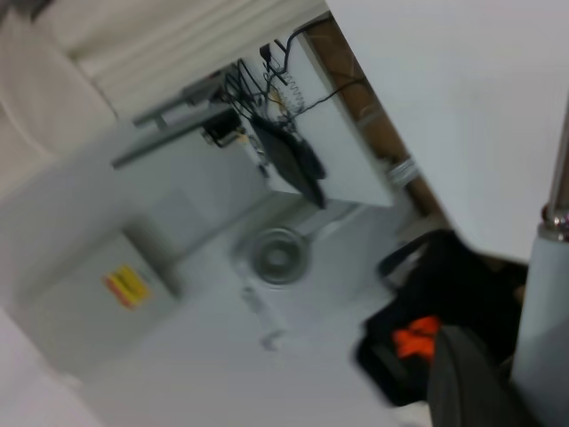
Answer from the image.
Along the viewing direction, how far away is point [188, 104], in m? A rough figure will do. Roughly 2.07 m
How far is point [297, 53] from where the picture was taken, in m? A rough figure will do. Roughly 1.16 m
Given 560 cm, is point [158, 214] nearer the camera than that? Yes
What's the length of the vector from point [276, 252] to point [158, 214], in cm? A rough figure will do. Roughly 100 cm
